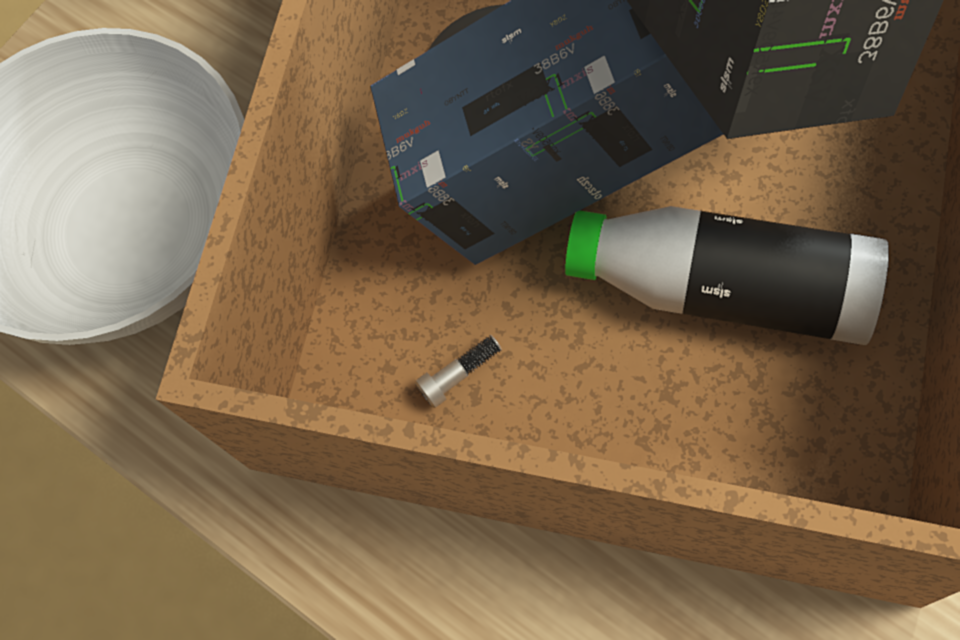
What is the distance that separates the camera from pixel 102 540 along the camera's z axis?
1.44m

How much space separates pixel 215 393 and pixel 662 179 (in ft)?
0.82

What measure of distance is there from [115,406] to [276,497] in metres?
0.09

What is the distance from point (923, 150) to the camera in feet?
1.84

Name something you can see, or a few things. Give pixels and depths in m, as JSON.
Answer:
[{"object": "bottle", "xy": [737, 269], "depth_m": 0.503}]

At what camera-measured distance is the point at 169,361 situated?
438 millimetres

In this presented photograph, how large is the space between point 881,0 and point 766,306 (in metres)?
0.16

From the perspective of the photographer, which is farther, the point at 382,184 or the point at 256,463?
the point at 382,184

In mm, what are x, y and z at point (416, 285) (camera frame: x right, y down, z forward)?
(-30, -16, 565)

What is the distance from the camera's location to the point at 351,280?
56.9 centimetres

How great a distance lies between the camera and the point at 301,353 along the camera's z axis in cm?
55.9

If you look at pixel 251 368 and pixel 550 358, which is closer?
pixel 251 368

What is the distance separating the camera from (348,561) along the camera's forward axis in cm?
52.7

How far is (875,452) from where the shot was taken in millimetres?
516

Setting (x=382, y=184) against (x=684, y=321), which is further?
(x=382, y=184)

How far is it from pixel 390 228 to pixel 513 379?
99 millimetres

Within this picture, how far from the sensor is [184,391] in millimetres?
434

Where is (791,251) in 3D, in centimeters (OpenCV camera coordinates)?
(13.2, -2.9, 50.1)
